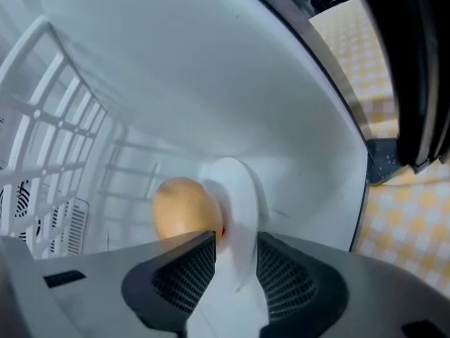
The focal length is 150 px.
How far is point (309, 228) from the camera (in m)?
0.088
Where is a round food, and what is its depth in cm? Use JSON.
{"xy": [183, 209], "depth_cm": 10.3}
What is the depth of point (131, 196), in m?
0.177
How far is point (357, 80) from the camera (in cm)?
14.0
